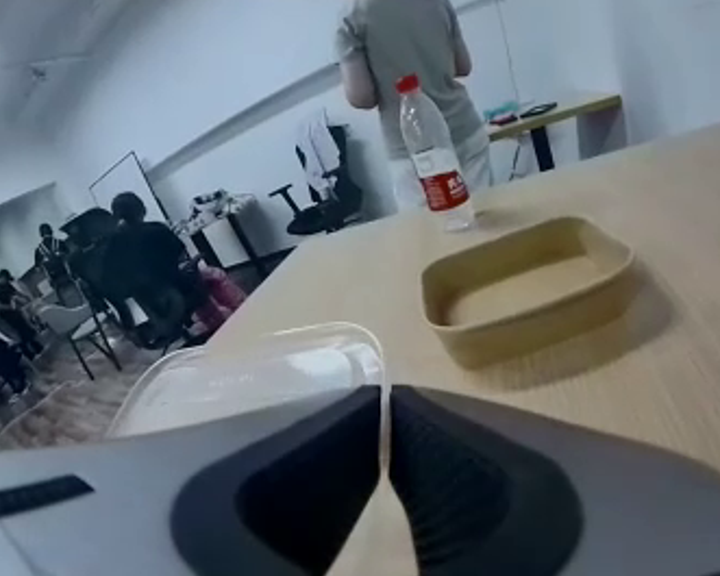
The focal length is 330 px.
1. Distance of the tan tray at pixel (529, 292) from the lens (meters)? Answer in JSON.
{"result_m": 0.28}
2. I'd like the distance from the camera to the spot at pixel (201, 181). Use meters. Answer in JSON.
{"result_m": 3.11}
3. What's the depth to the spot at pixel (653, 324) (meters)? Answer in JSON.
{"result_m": 0.19}
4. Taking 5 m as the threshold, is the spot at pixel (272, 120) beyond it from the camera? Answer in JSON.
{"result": false}
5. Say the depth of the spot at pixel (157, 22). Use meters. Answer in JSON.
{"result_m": 2.17}
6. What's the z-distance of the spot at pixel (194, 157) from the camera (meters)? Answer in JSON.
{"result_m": 2.96}
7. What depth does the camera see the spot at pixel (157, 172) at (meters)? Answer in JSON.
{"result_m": 3.18}
